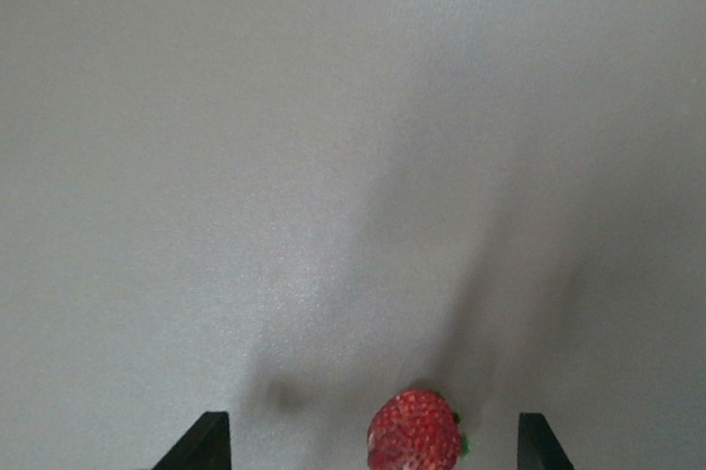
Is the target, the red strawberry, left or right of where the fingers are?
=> right
